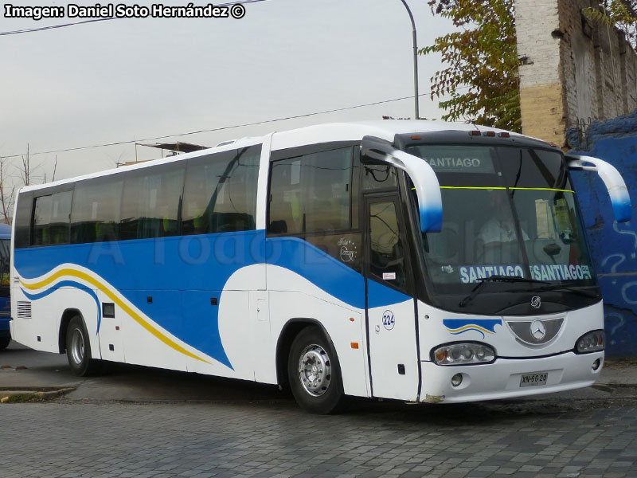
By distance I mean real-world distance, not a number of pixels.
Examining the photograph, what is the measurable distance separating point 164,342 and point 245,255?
2437 millimetres

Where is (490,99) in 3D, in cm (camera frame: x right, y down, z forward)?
(449, -365, 2398)

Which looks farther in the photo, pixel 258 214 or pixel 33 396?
pixel 33 396

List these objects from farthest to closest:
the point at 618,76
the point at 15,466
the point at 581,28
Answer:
the point at 618,76 > the point at 581,28 > the point at 15,466

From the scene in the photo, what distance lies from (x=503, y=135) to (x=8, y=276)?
15.3m

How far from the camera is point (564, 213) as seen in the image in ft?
30.9

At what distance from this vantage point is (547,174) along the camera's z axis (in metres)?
9.55

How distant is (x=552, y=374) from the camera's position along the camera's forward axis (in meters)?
8.82

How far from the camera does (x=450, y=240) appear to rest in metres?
8.72

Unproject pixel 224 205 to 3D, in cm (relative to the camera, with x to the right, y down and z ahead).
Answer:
(-116, -41, 1139)

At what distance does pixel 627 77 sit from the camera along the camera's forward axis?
831 inches

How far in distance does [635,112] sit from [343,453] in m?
7.84

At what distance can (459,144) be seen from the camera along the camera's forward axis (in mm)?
9172

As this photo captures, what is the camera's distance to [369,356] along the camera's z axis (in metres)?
9.09

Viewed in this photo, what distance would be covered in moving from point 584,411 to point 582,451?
7.57ft

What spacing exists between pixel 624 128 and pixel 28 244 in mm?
10204

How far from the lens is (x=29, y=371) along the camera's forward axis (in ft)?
52.5

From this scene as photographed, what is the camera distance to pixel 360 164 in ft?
30.8

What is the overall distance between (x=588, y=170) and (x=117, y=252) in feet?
23.2

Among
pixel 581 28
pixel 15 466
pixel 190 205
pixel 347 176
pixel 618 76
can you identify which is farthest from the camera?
pixel 618 76

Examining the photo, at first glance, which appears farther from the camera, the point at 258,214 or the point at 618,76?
the point at 618,76

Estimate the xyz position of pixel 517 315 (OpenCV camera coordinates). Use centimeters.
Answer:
(187, 72, 862)

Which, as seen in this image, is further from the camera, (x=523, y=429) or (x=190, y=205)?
(x=190, y=205)
